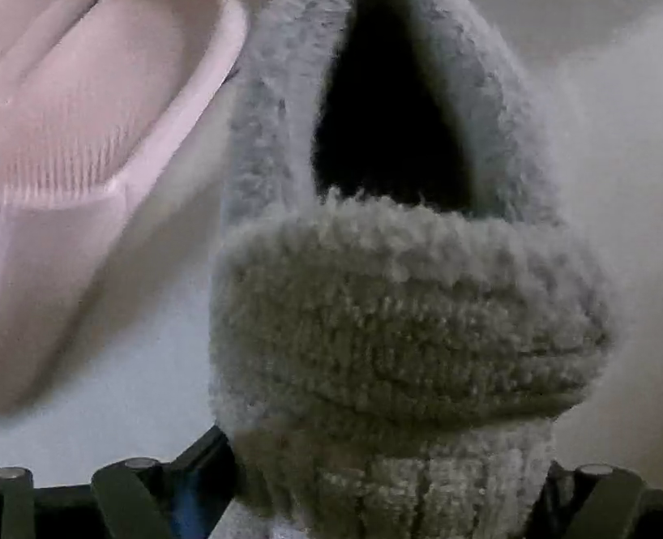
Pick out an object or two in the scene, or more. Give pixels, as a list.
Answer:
- grey fluffy slipper [391, 310]

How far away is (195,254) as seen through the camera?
0.293m

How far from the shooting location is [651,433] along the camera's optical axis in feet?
0.742

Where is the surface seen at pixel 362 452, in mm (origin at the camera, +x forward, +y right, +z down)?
(85, 4, 27)

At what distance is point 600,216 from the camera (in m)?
0.248

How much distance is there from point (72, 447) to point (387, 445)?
0.864 ft

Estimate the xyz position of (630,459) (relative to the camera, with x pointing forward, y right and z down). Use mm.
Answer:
(227, 130, 83)

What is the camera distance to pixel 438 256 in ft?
0.249

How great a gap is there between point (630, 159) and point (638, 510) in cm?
21.8

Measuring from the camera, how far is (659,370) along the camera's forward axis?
9.06 inches

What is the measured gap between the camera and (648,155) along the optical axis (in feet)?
0.813

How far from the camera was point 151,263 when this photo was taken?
29.8cm

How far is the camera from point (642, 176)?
247mm
